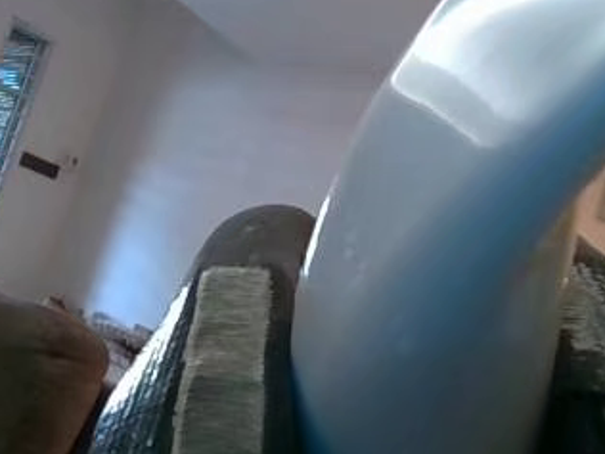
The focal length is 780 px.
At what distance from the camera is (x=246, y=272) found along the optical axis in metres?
0.07

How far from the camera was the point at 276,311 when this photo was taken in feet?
0.21

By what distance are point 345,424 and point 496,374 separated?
12mm

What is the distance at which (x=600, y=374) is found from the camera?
0.06m

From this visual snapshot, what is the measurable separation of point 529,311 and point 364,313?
0.01m

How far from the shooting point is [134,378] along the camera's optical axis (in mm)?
61

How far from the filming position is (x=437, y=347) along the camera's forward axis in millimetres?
56

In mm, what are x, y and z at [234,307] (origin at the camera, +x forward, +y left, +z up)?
(64, 6, -7)

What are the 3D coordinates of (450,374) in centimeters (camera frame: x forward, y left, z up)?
(5.7, -1.1, -1.1)

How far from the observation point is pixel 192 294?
66 mm

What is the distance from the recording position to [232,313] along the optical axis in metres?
0.06

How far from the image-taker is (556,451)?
0.201ft

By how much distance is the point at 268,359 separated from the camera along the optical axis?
0.06 m

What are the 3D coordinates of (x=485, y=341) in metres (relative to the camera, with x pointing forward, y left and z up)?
(0.056, -0.013, -0.008)
